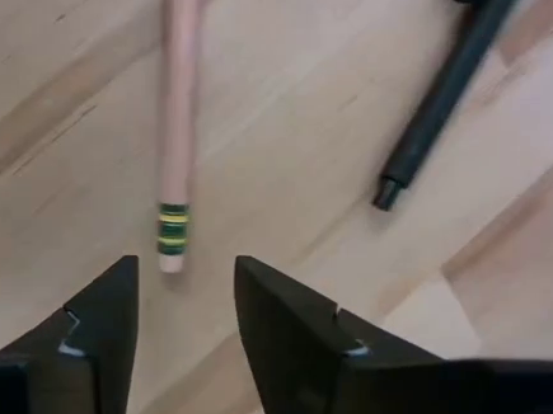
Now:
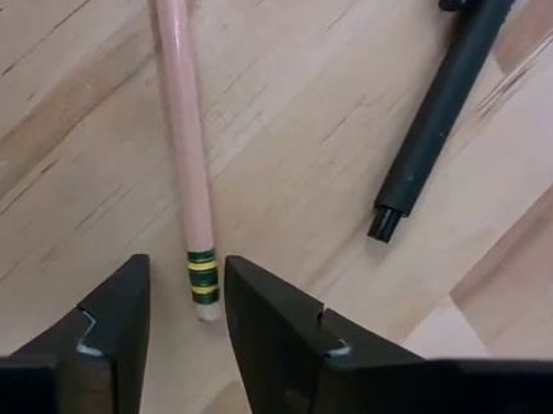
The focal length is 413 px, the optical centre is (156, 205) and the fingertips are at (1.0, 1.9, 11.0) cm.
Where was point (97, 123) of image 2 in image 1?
[132, 78]
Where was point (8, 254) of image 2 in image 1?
[46, 187]
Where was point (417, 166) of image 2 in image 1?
[421, 143]
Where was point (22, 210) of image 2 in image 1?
[62, 147]
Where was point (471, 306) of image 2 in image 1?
[459, 282]
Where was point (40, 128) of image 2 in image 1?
[84, 75]
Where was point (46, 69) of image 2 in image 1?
[93, 22]
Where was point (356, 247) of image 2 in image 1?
[359, 215]
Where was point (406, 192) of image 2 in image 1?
[409, 165]
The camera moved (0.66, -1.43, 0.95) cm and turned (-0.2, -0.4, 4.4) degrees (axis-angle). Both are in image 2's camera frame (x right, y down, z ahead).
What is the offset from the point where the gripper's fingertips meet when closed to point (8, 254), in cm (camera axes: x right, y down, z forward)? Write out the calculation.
Match in image 1: (46, 187)
Lens distortion: small
With the camera's turn undone = (46, 187) rotated by (0.2, 0.4, -4.4) degrees = (48, 194)
Shift in y = 194 - 254 = -60 px
Pixels from centre = 194 - 205 = -11 px
Depth = (focal length * move down - pixels from centre * move ahead) / shift = (413 * (-1.43) - (-11) * 0.95) / (-60) = (-590.59 - (-10.45)) / (-60) = -580.14 / (-60) = 9.7 cm
Right of the camera = (x - centre x) * depth / focal length = (8 - 156) * 9.7 / 413 = -3.5 cm
Down from the camera = (y - centre y) * depth / focal length = (254 - 205) * 9.7 / 413 = 1.2 cm
Offset = (right, down, depth) - fingertips = (-3.5, 1.2, 9.7) - (1.0, 1.9, 11.0) = (-4.5, -0.7, -1.3) cm
Is that point where the fingertips would close? maybe
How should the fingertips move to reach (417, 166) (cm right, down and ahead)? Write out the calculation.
Match in image 1: (421, 143)
Lens distortion: small
With the camera's turn undone = (421, 143) rotated by (0.2, 0.4, -4.4) degrees = (420, 121)
Shift in y = 121 - 166 = -45 px
Pixels from centre = 121 - 205 = -84 px
Depth = (focal length * move down - pixels from centre * move ahead) / shift = (413 * (-1.43) - (-84) * 0.95) / (-45) = (-590.59 - (-79.8)) / (-45) = -510.79 / (-45) = 11.4 cm
Right of the camera = (x - centre x) * depth / focal length = (417 - 156) * 11.4 / 413 = 7.2 cm
Down from the camera = (y - centre y) * depth / focal length = (166 - 205) * 11.4 / 413 = -1.1 cm
Offset = (right, down, depth) - fingertips = (7.2, -1.1, 11.4) - (1.0, 1.9, 11.0) = (6.2, -3.0, 0.4) cm
Is that point where the fingertips would close? no
